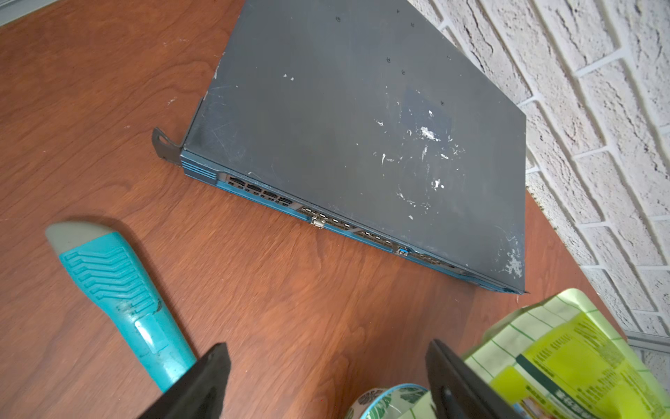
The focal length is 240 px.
In the pointing direction, the distance still to close between the jaws and the dark grey network box at (350,124) is 18.1 cm.
Relative to where the gripper currently aims, the dark grey network box at (350,124) lies 2.0 cm to the right and 5.9 cm up.
